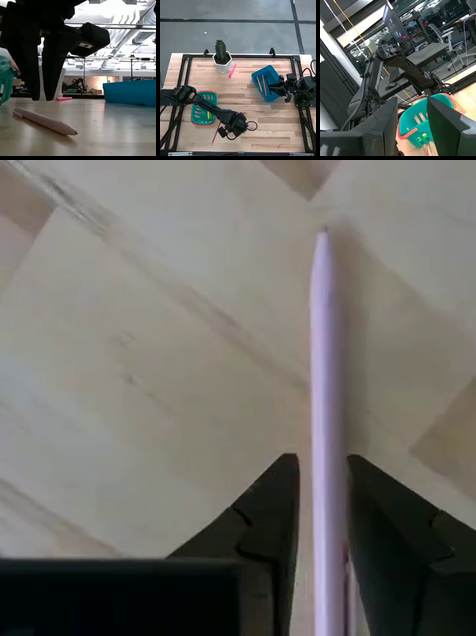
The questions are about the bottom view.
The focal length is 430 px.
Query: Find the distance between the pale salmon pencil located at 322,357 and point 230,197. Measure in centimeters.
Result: 5.2
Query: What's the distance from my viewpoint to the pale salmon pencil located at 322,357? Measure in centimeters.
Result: 12.2
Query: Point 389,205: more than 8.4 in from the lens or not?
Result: no
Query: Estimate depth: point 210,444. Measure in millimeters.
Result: 134
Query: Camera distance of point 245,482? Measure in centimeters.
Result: 13.5
